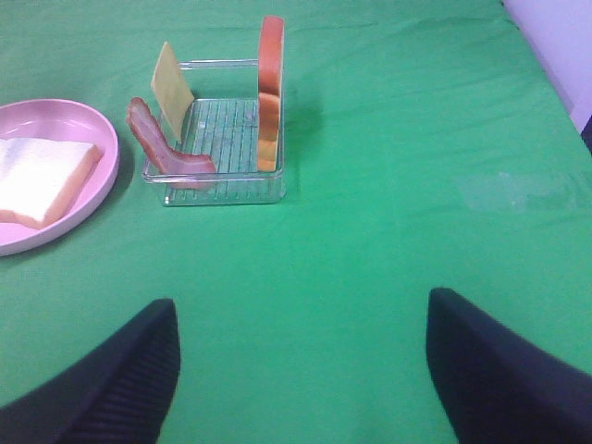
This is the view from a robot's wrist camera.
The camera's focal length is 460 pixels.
The TCP must translate sideways to align with the bacon at pixel (167,159), by 12.4 cm to the left.
